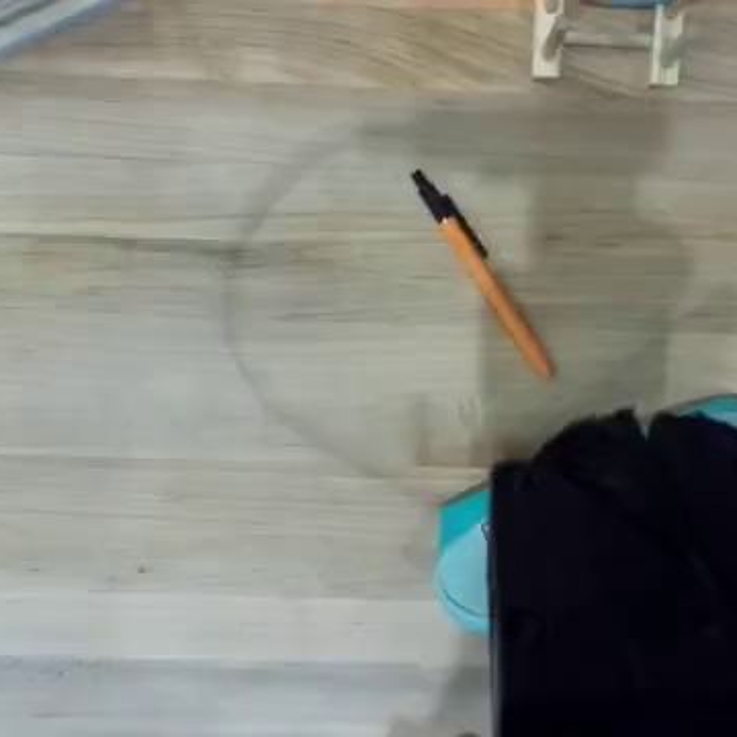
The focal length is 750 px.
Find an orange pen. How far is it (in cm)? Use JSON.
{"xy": [461, 238], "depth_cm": 44.4}
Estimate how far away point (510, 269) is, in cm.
45.4
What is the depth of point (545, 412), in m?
0.469
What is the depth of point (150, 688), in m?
0.496
